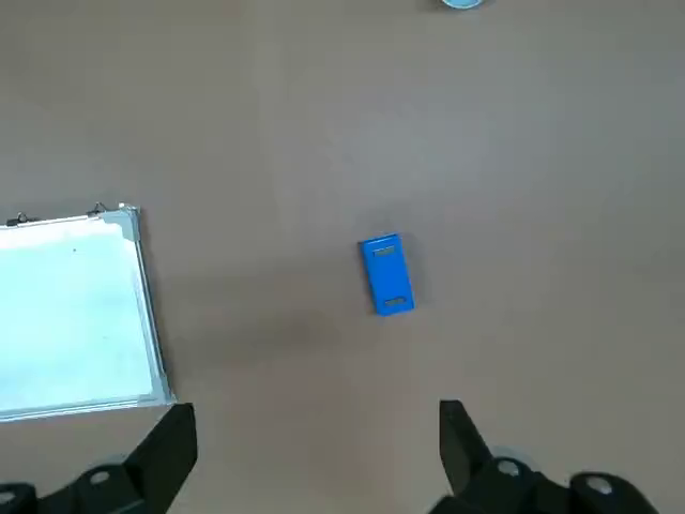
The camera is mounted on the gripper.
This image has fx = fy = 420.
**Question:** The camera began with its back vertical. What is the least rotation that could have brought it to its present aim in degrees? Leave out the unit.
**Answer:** 83

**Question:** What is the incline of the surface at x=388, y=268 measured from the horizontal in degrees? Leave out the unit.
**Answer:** 2

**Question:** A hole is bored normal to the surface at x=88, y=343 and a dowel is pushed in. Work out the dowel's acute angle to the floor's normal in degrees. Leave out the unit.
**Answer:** 0

